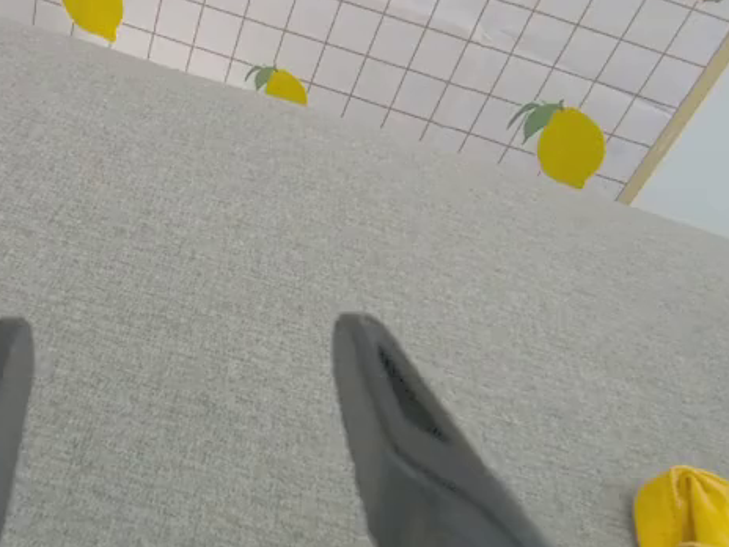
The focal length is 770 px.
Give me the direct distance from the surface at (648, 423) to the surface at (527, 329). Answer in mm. Around 51mm
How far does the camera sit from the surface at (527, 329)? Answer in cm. Around 31.3cm
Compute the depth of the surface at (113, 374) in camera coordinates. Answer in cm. Around 21.8cm
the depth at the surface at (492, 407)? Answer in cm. Around 26.9cm
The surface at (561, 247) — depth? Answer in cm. Around 38.5cm
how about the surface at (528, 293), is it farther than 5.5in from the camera Yes
